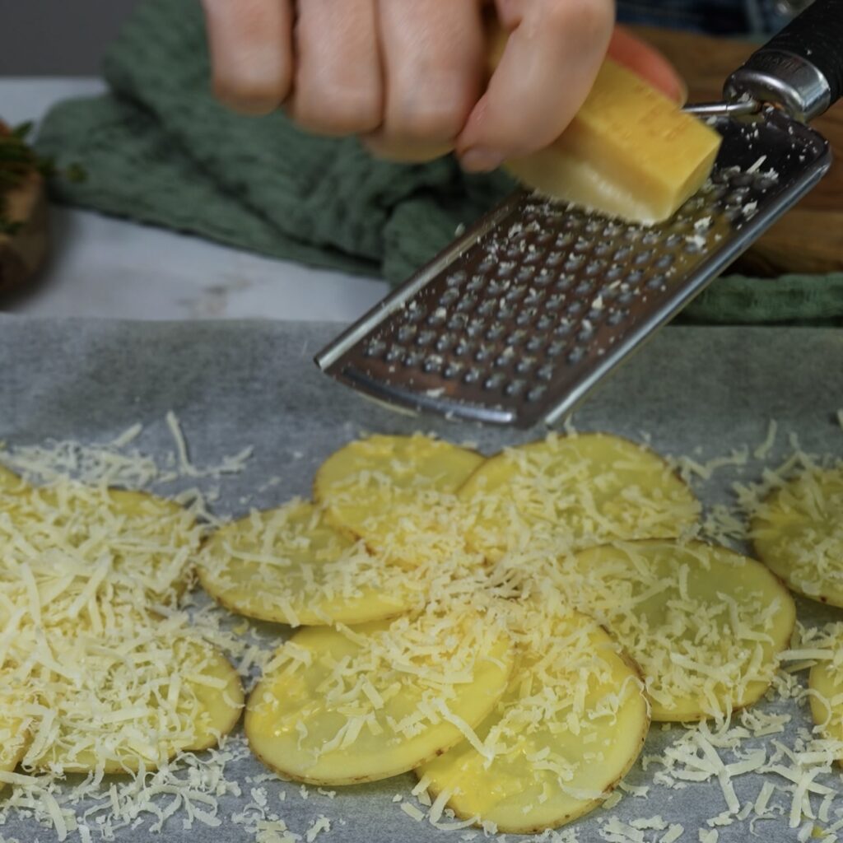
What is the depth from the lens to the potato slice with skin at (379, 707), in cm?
73.4
